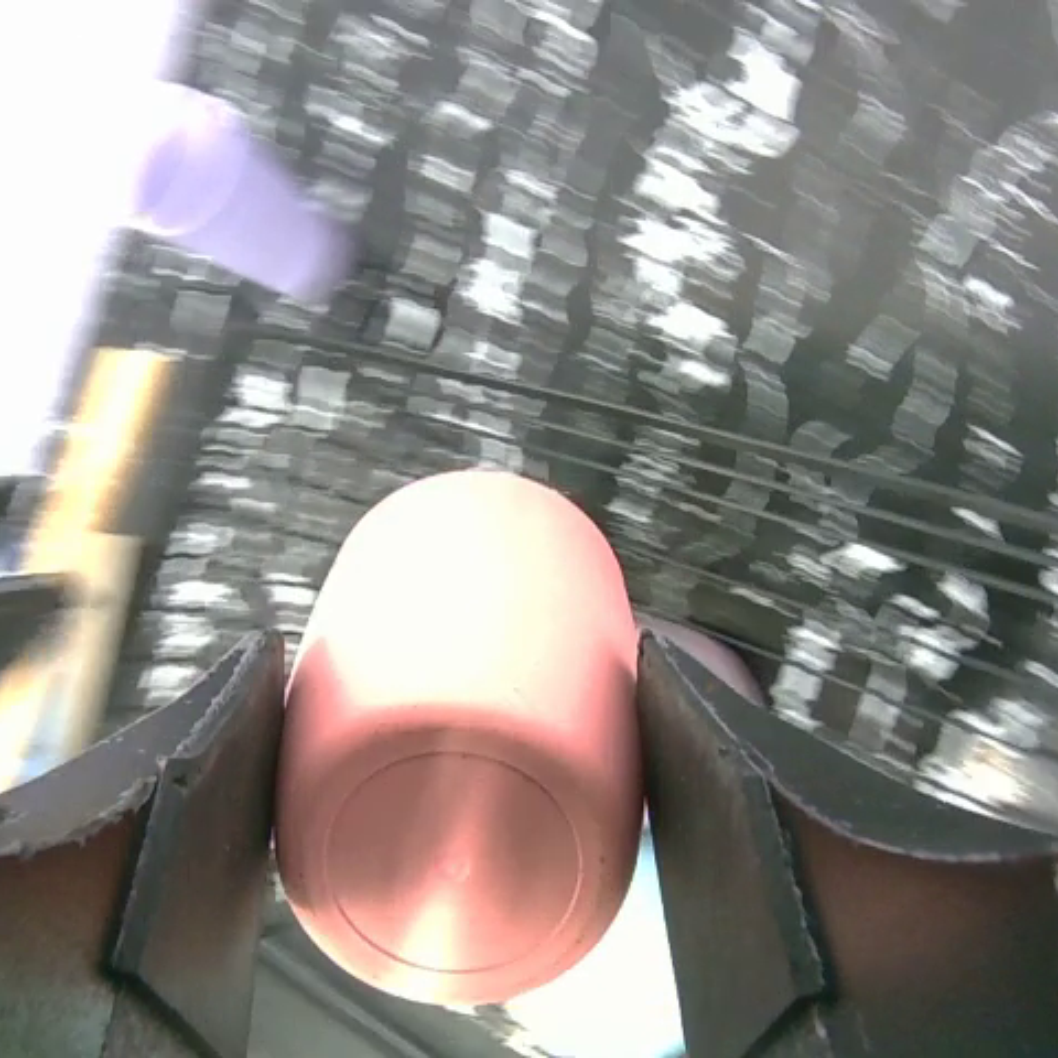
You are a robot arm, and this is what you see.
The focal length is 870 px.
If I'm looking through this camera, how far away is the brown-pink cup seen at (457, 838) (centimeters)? Approx. 11.9 cm
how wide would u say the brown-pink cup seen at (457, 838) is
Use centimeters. Approx. 5.1 cm
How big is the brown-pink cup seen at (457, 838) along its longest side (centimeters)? Approx. 9.0 cm
